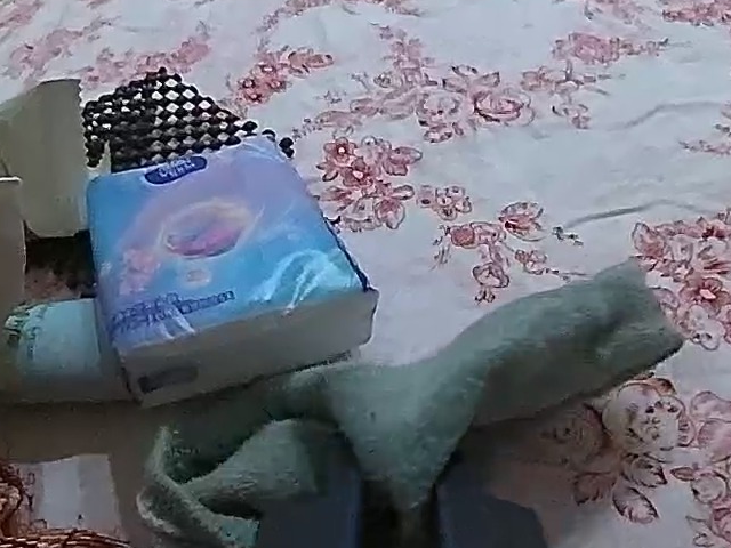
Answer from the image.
open gripper how much for the blue tissue pack? Give it in centimetres.
=> 5.2
Report the depth value at the grey-green cloth. Give it in centimetres.
=> 12.5
